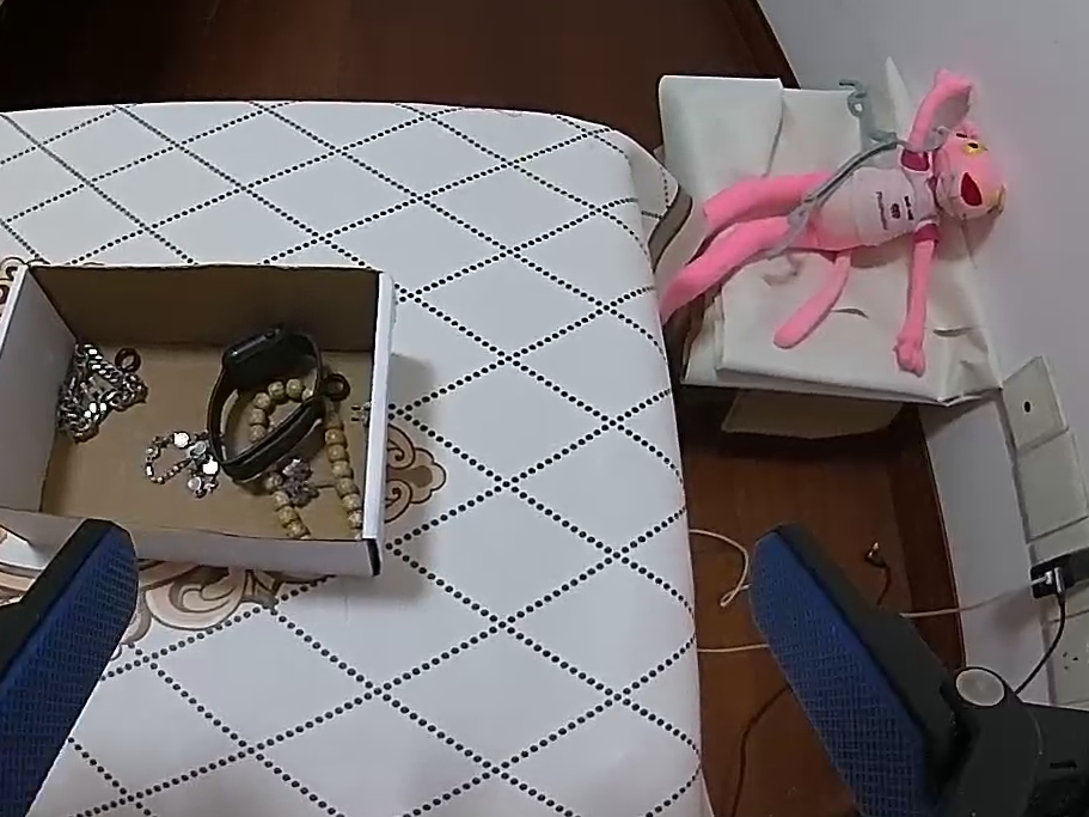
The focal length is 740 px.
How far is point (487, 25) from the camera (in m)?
1.208
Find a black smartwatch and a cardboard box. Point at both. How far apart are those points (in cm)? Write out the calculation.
Black smartwatch: at (277, 353), depth ≈ 34.2 cm
Cardboard box: at (38, 483), depth ≈ 31.8 cm
Gap across the image ≈ 13.7 cm
Depth gap = 34.2 - 31.8 = 2.4 cm
Straight-line distance = √(gap across the image² + depth gap²) = √(13.7² + 2.4²) = 13.9 cm
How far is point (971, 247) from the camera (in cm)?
66.0
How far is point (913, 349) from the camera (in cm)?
64.9
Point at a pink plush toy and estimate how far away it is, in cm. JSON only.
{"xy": [862, 208], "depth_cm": 69.1}
